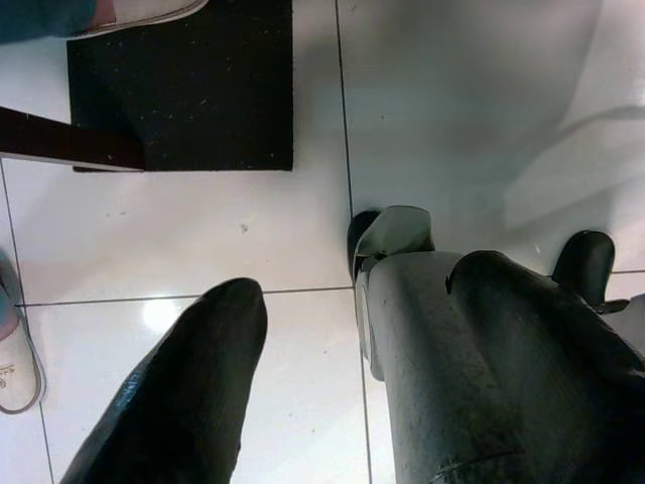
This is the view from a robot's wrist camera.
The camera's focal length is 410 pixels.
- what is distance between point (118, 252) and the dark mat @ (181, 82)
Use cm. No need to be exact. Tell me briefly.
- Straight line: 27 centimetres.
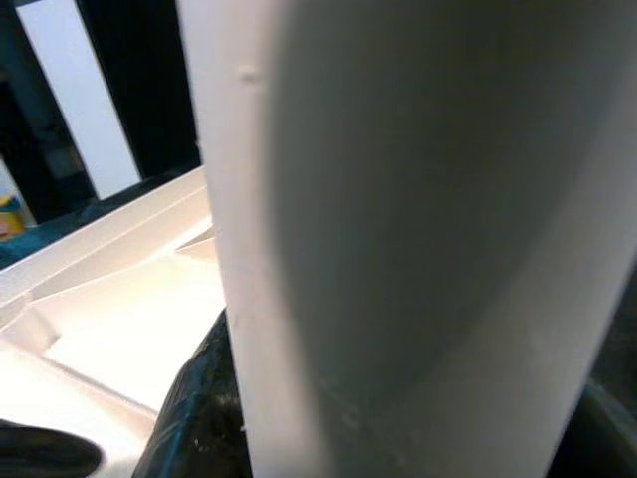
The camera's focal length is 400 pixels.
- what is distance between point (530, 300) and the leg @ (419, 219)
Use cm. No need to be exact. Tell me briefly.
- Straight line: 2 centimetres.
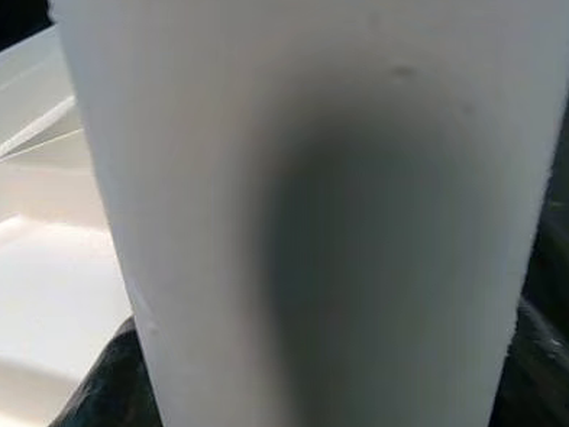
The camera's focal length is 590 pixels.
- what is distance between point (109, 356) and point (536, 351)
Use cm. No need to be exact. Tell me briefly.
- Straight line: 5 centimetres.
